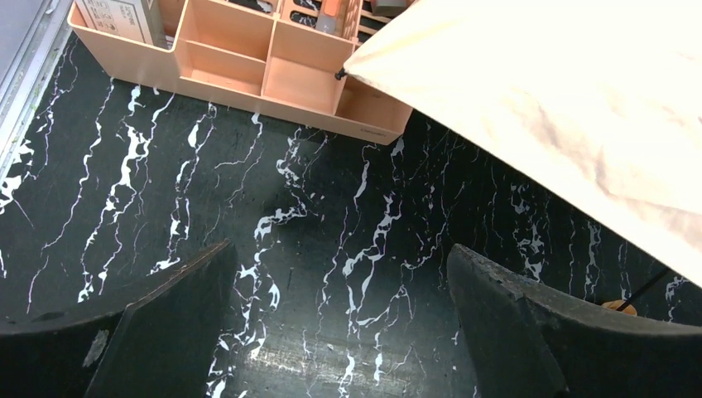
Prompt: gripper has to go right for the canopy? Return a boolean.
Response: True

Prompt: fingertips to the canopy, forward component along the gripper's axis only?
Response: 29 mm

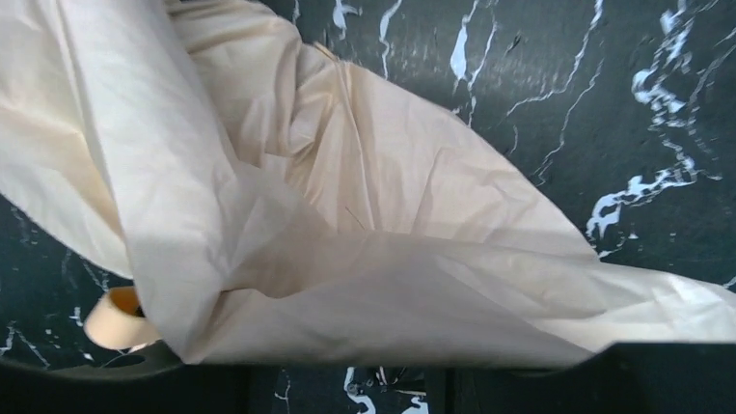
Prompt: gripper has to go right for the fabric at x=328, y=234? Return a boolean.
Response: False

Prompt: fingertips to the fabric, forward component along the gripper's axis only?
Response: 64 mm

